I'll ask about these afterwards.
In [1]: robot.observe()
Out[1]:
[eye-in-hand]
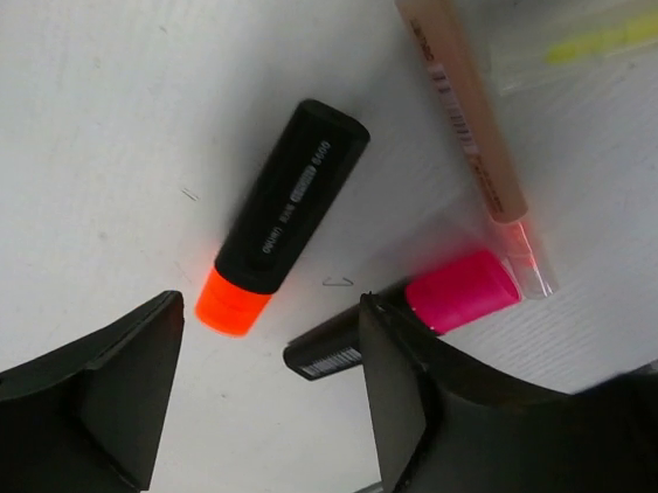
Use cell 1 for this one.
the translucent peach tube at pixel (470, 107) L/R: right
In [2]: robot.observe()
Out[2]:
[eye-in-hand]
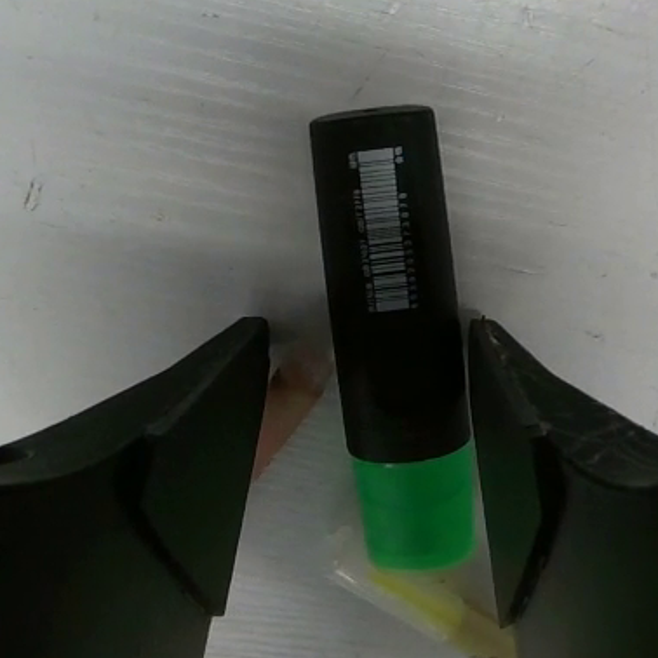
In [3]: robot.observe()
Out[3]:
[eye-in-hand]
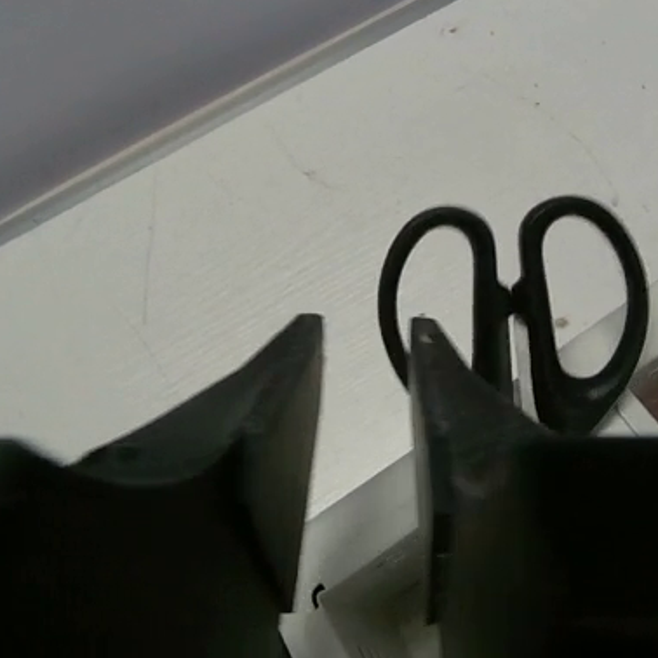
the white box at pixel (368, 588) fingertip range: 2.8 inches
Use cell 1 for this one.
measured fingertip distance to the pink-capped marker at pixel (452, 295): 2.6 inches
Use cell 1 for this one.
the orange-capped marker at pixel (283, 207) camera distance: 5.9 inches
